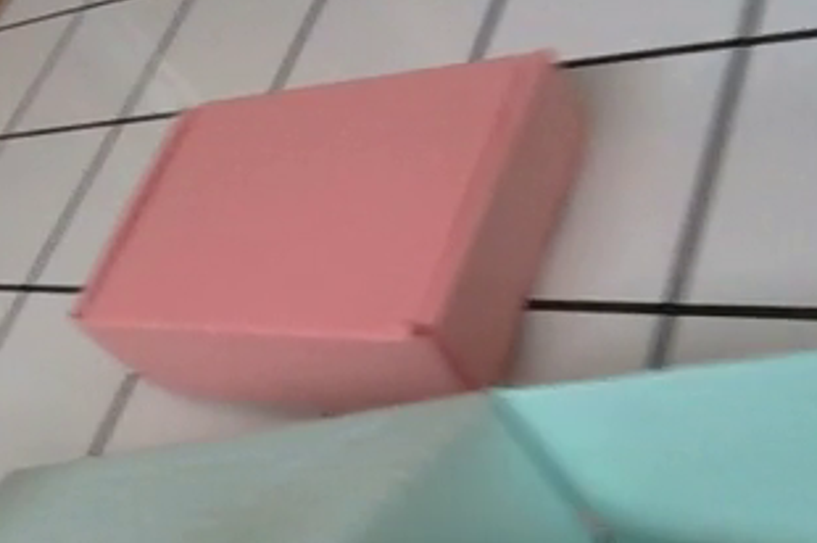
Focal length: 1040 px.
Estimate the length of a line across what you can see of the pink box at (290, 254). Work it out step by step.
Real span: about 16.2 cm
Edge pixels: (91, 284), (557, 214)
Apparent span = sqrt((557 - 91)^2 + (284 - 214)^2) = 471 px
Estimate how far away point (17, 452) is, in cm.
41.7
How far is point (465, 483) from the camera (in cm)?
11.8
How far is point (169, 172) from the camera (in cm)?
38.7
